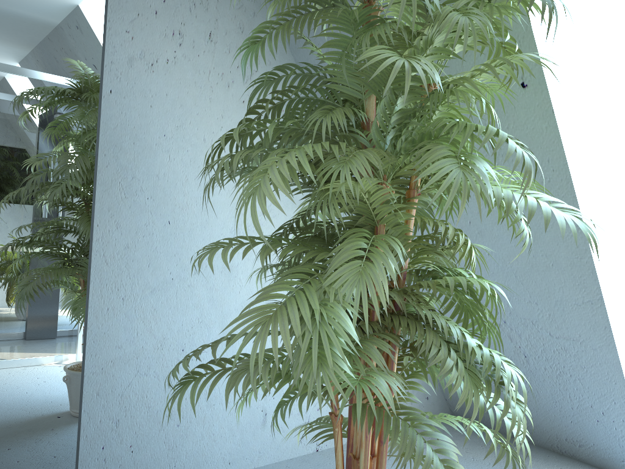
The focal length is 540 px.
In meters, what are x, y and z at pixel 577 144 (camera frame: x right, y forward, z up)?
(0.93, 1.91, 0.32)

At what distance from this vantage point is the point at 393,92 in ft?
4.21

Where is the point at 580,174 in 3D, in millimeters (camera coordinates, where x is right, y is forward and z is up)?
(957, 1931, 212)

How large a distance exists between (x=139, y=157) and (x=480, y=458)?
2.16 m

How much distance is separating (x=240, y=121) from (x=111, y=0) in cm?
97

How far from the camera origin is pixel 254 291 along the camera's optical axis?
2405mm

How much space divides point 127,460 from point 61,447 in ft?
0.84

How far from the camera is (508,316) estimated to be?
2.51m

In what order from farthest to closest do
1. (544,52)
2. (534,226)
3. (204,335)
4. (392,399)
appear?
(204,335)
(534,226)
(544,52)
(392,399)

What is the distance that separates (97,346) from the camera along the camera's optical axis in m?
1.98

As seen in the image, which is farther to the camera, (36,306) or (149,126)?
(149,126)

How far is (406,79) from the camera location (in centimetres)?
94

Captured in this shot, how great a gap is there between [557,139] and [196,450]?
1.84 m

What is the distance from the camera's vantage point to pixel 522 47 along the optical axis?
1.74 m

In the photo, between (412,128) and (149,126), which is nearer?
(412,128)

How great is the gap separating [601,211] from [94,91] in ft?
6.34

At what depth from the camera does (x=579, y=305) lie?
86.2 inches

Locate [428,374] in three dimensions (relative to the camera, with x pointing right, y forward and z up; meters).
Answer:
(0.68, 3.21, -0.83)

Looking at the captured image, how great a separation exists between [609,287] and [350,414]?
1300 millimetres

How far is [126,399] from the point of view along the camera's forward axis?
205 centimetres

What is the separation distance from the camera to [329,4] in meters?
1.41

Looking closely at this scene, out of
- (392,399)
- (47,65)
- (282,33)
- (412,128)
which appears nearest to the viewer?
(392,399)

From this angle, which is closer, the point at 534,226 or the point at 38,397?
the point at 38,397
